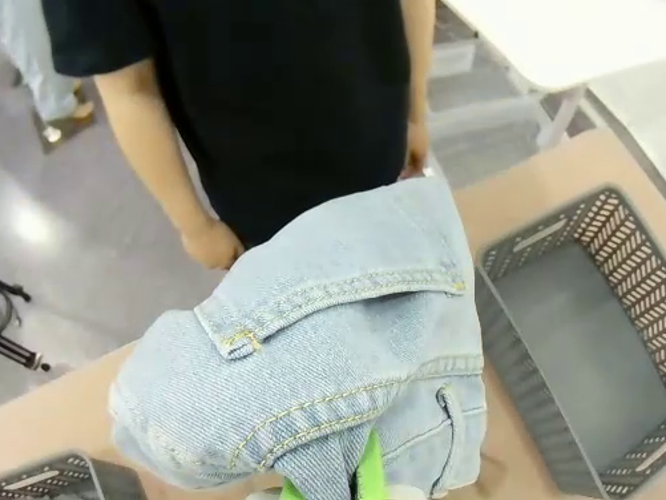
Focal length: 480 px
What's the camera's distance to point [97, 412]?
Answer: Around 529 millimetres.
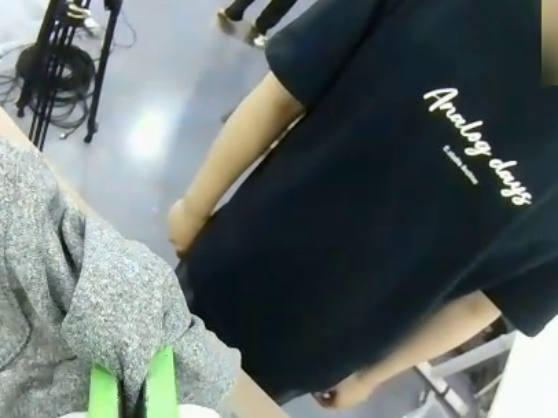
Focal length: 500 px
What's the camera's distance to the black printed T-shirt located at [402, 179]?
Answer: Around 484 millimetres.
